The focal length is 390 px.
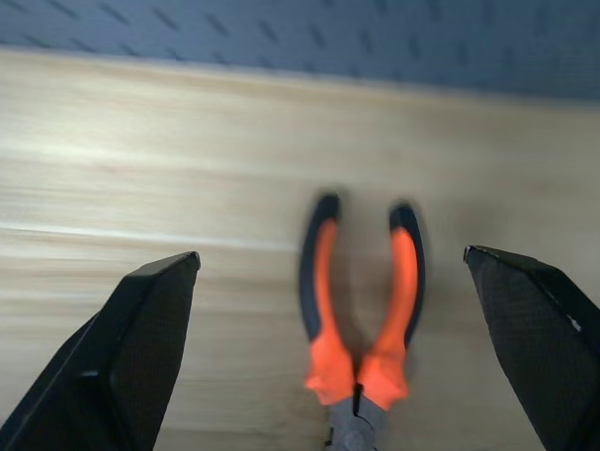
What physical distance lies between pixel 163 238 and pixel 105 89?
0.316ft

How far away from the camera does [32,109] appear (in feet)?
0.694

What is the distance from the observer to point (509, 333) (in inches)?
3.28

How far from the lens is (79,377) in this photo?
0.058 m

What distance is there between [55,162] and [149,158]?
49 mm

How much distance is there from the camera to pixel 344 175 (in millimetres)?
218

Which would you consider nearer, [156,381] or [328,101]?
[156,381]

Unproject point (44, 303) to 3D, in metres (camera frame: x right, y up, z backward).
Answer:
(-0.121, -0.037, -0.182)

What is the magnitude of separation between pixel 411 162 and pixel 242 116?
10.1 centimetres

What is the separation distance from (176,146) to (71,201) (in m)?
0.060

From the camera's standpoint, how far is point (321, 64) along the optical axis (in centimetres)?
21.3

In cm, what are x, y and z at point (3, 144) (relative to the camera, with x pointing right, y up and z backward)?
(-15.7, 4.3, -20.4)

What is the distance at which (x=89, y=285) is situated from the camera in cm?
18.7

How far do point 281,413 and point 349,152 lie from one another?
0.141 meters

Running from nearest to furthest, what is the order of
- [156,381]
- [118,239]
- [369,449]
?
[156,381] < [369,449] < [118,239]

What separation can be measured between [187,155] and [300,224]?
0.073 m

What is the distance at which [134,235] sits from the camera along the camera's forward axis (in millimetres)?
196

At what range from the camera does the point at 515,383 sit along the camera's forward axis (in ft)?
0.260

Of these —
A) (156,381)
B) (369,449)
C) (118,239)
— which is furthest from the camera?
(118,239)

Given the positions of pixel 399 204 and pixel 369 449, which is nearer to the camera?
pixel 369 449

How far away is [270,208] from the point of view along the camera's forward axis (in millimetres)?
208

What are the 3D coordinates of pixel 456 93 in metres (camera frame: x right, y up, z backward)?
(0.092, 0.078, -0.229)
